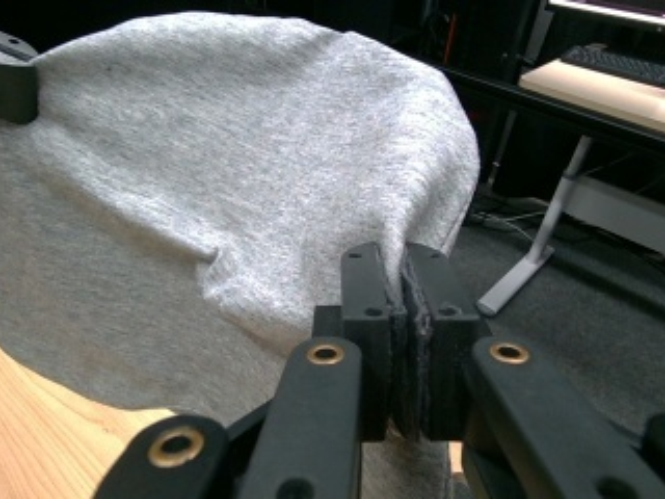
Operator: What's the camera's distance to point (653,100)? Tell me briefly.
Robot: The depth is 37.2 in.
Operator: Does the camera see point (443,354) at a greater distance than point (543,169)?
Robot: no
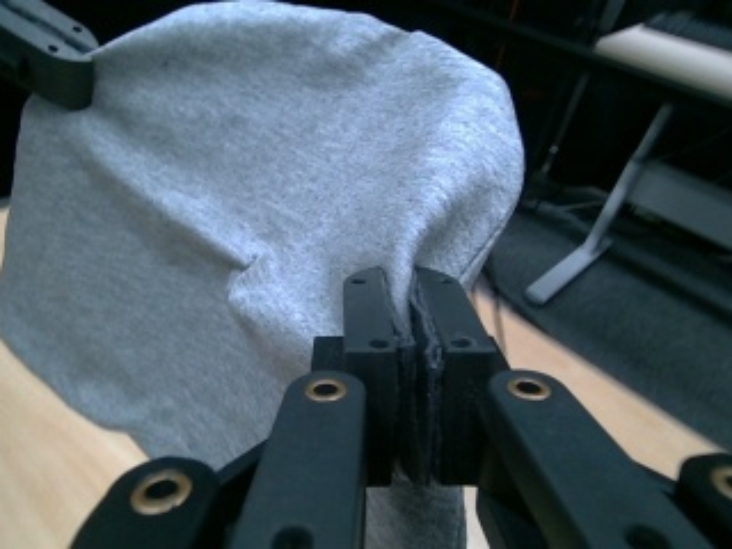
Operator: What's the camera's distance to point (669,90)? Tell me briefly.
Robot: The depth is 36.0 in.
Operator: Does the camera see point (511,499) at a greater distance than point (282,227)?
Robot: no
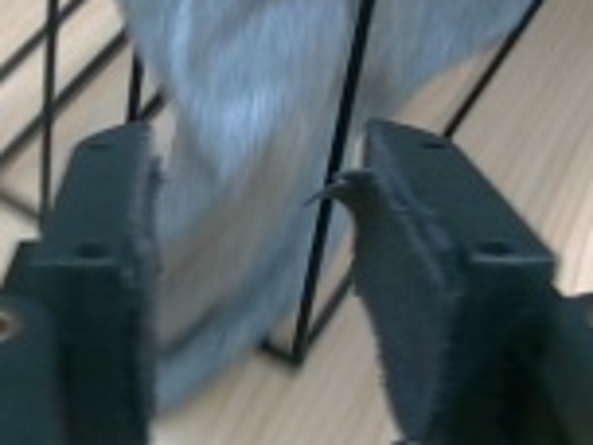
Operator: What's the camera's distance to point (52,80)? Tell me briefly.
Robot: The depth is 11.2 in.
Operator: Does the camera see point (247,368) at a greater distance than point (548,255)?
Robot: yes
